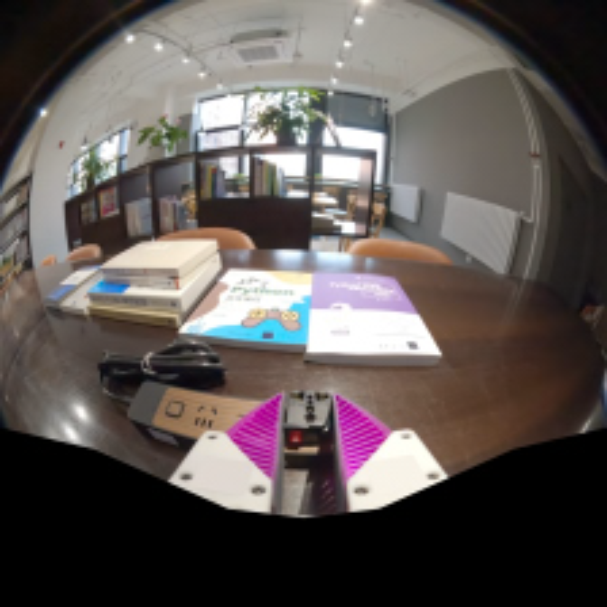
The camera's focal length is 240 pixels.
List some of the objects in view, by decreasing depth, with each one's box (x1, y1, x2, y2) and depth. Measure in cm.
white radiator: [390, 184, 420, 222], 426.8 cm
white radiator: [442, 192, 520, 274], 200.1 cm
dark wooden bookshelf: [65, 144, 377, 252], 144.5 cm
green potted plant: [138, 114, 187, 152], 131.3 cm
green potted plant: [247, 87, 328, 146], 118.4 cm
brown chair: [157, 228, 257, 249], 77.1 cm
brown chair: [347, 238, 453, 266], 74.6 cm
thick book: [179, 268, 312, 352], 38.6 cm
thick book: [103, 238, 217, 282], 38.2 cm
thick book: [304, 274, 442, 366], 36.3 cm
thick book: [89, 304, 184, 328], 34.2 cm
thick book: [89, 255, 222, 314], 33.8 cm

